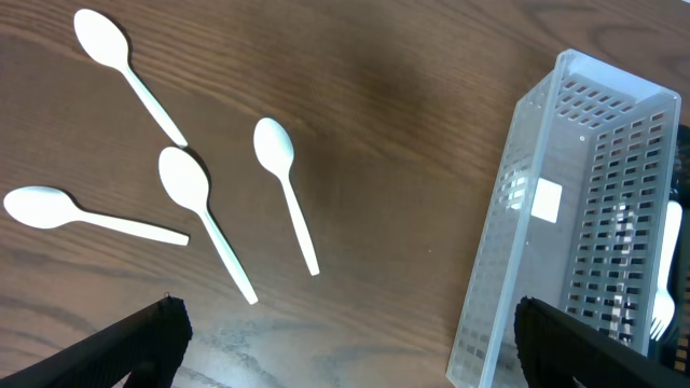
If a finger tracing straight across the picture must touch the white spoon at (x=39, y=205) before the fork at (x=664, y=306), does it start from the left or right?
Answer:
left
If the fork at (x=664, y=306) were pushed straight away from the white spoon at (x=39, y=205), which way would it move from the camera's view, right or left?
Answer:
right
